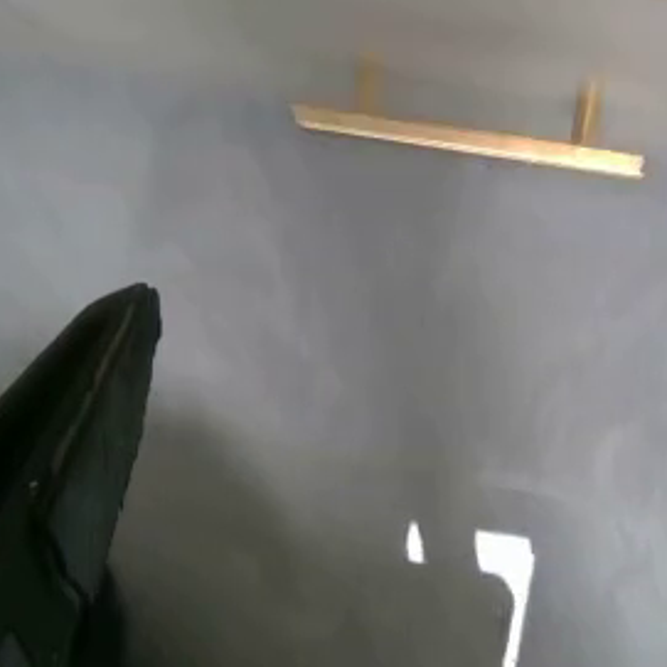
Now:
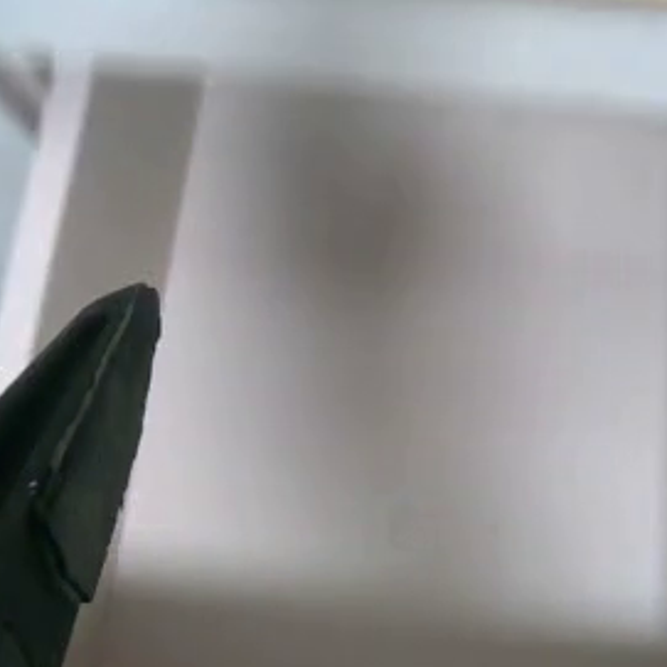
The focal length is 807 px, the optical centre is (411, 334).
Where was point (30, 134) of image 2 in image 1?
out of view
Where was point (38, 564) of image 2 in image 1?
on the gripper
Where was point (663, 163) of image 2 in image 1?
out of view
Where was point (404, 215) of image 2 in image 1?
out of view
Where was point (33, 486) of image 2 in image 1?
on the gripper
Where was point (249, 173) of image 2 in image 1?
out of view
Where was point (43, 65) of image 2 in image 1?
out of view
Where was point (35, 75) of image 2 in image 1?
out of view
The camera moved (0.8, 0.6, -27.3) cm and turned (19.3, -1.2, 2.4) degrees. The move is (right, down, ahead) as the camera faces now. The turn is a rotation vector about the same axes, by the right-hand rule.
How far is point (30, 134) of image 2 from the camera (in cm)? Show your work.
Match in image 1: out of view, so can't triangulate
Estimated depth: about 37.7 cm
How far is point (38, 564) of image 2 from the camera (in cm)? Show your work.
Match in image 1: it moves with the camera, so can't triangulate
Estimated depth: about 8.3 cm
